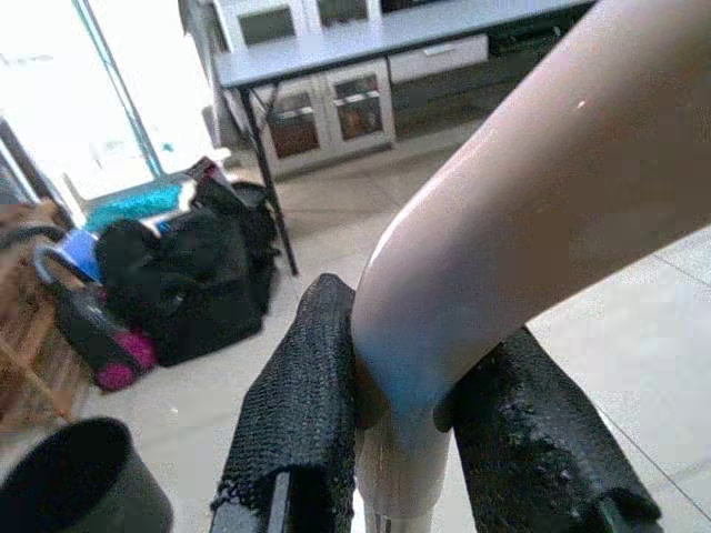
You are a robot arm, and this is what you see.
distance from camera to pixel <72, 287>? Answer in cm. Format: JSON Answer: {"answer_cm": 119.2}
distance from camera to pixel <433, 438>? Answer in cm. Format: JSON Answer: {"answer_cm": 8.0}
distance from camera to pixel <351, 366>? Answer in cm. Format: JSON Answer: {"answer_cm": 6.4}
